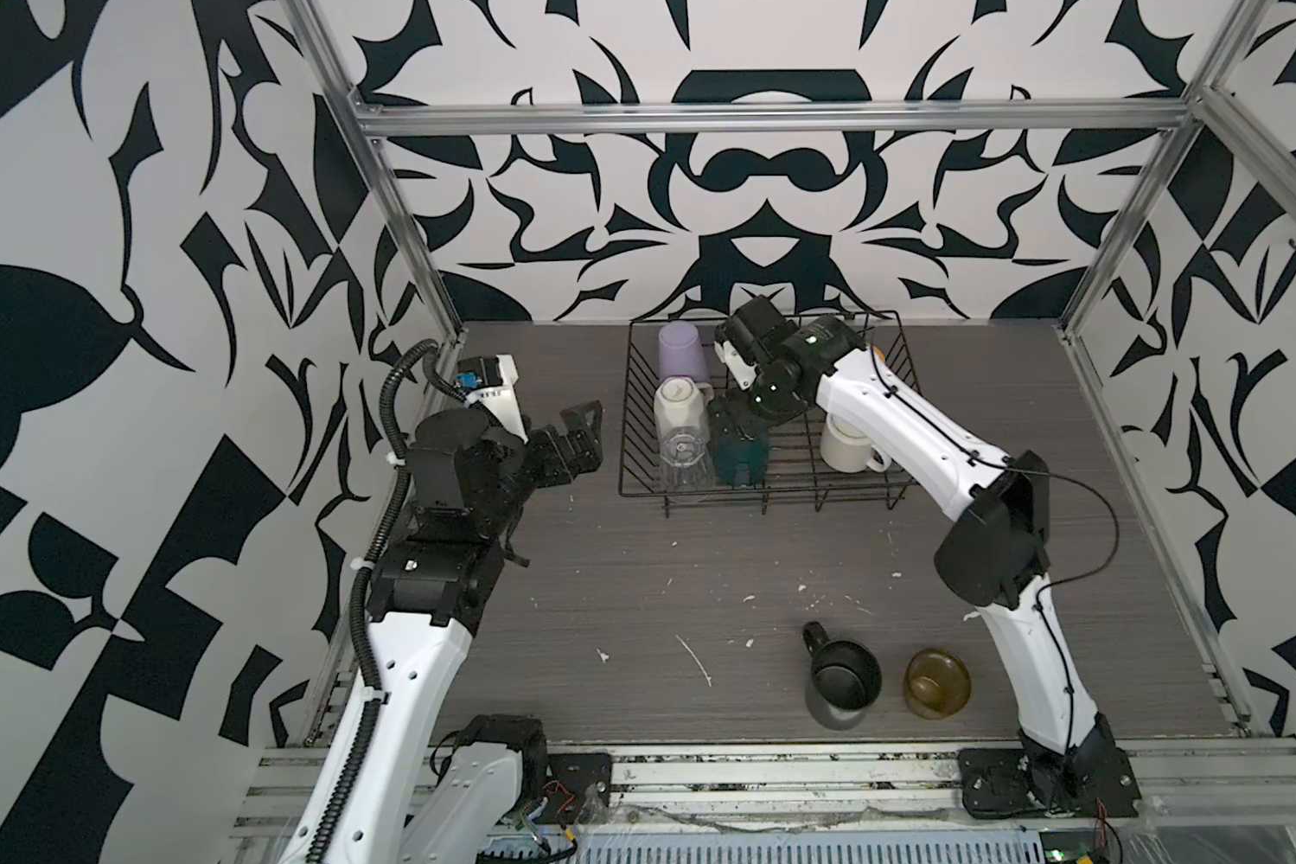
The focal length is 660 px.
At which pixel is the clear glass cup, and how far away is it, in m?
(685, 467), 0.922 m
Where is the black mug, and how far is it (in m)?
(846, 675), 0.831 m
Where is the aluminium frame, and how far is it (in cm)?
(1198, 118), 91.9 cm
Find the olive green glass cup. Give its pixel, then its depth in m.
(938, 683), 0.820 m
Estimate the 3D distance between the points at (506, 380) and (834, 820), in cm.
60.1
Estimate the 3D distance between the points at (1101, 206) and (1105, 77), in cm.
22.2
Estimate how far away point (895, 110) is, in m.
0.969
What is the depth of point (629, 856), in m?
0.712
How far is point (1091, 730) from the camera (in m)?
0.655
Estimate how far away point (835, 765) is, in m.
0.775
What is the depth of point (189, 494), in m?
0.678
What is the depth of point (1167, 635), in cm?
89.0
